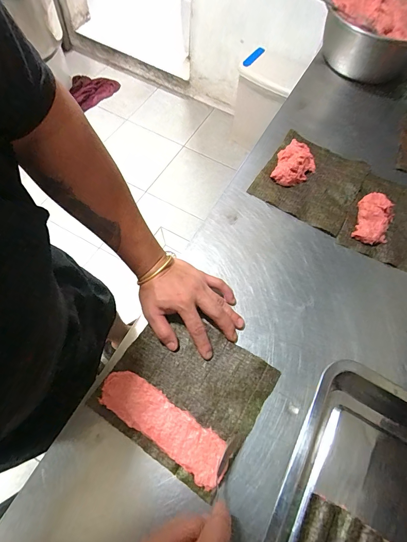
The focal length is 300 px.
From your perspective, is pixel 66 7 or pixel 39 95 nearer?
pixel 39 95

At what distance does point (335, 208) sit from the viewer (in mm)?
580

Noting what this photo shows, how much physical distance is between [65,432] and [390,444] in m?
0.44

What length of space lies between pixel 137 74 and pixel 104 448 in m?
2.13

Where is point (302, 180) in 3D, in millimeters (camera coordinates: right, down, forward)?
(197, -180, 597)

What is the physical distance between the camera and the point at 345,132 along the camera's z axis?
0.73 meters

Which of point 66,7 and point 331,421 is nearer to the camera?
point 331,421

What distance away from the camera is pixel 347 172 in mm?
621

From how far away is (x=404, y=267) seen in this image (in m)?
0.53

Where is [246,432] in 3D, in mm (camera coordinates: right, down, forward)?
(57, 217, 404)

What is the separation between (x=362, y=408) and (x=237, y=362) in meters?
0.18

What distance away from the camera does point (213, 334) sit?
1.501 feet

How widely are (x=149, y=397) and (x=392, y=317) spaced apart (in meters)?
0.40

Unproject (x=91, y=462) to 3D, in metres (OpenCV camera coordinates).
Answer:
(-0.141, 0.242, 0.378)

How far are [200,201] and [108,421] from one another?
133.1 centimetres

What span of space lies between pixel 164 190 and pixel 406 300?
1322mm

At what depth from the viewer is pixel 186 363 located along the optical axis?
43.7cm

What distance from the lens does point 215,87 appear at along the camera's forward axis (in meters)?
1.77

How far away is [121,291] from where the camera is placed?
4.791ft

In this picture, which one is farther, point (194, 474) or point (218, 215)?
point (218, 215)

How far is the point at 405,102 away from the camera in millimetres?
771

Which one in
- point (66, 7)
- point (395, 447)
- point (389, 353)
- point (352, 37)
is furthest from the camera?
point (66, 7)

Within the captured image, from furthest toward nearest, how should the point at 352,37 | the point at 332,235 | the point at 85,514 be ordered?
the point at 352,37 > the point at 332,235 > the point at 85,514
